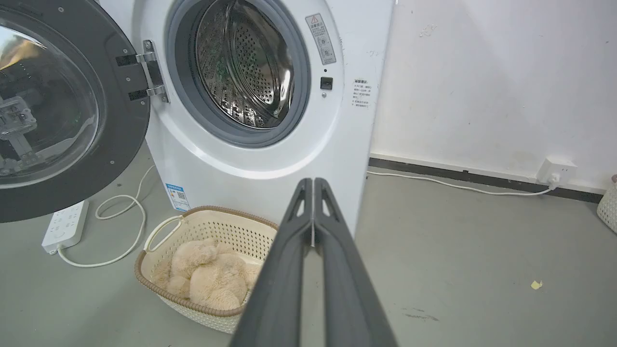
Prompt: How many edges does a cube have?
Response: A cube has 12 edges.

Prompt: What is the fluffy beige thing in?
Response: A woven basket

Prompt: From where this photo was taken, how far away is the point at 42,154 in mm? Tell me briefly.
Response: Maybe 407mm.

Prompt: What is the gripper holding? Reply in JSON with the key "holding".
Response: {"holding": null}

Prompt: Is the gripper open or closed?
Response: The gripper is closed.

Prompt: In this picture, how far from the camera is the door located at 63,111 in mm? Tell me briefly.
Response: Somewhere near 407mm.

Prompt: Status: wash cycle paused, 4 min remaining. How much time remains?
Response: 4 min

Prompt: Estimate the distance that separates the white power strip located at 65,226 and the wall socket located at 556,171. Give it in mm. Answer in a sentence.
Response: The distance is about 1723mm.

